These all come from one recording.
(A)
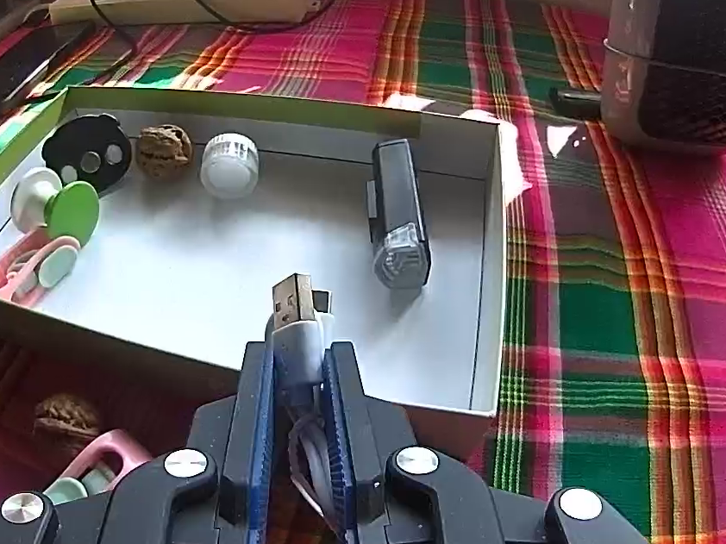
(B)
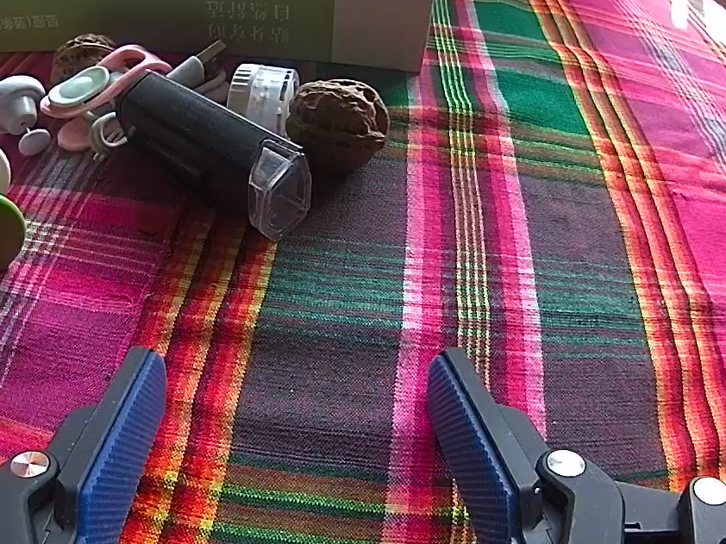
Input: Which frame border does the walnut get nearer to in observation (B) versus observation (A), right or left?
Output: right
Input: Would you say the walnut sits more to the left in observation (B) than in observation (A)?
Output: no
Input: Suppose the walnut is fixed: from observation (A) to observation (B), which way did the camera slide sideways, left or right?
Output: left
